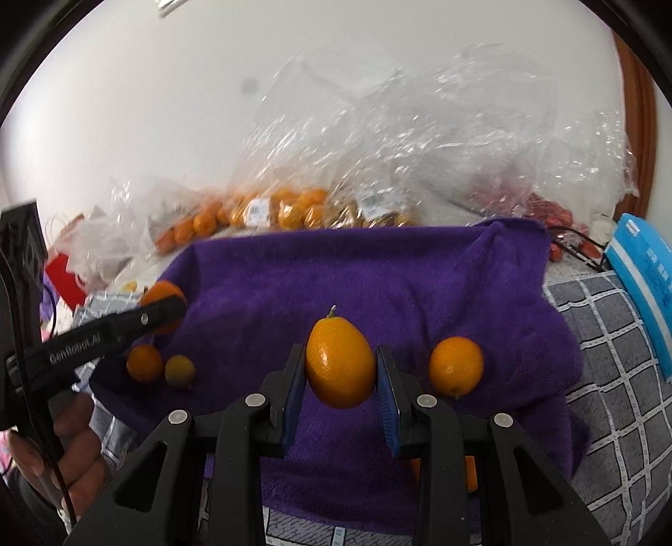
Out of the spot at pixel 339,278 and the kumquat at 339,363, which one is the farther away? The farther one is the spot at pixel 339,278.
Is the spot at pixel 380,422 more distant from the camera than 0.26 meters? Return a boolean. False
